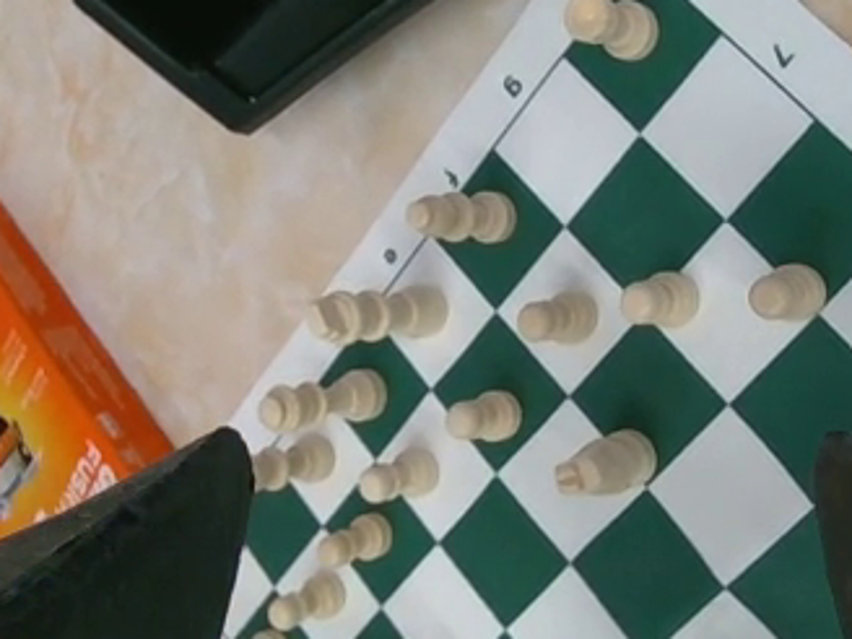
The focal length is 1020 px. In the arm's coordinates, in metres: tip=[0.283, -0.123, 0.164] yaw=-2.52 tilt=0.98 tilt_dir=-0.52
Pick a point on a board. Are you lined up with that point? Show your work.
Board: pixel (585, 629)
Where the gripper would land if lowered straight down: (826, 385)
Error right in the picture ~ -0.075 m
Error up in the picture ~ -0.080 m
Picture right, in the arm's axes = (cos(yaw), sin(yaw)) = (cos(-2.52), sin(-2.52)) = (-0.813, -0.582)
Picture up, in the arm's axes = (-sin(yaw), cos(yaw)) = (0.582, -0.813)
Move = error right * picture right + error up * picture up = -0.075 * (-0.813, -0.582) + (-0.080) * (0.582, -0.813) = (0.014, 0.109) m
Target = tip + move = (0.283, -0.123) + (0.014, 0.109) = (0.297, -0.014) m
Distance to move = sqrt(0.014**2 + 0.109**2) = 0.110 m
Lined up (within 0.02 m)? 0.110 >= 0.02, so no
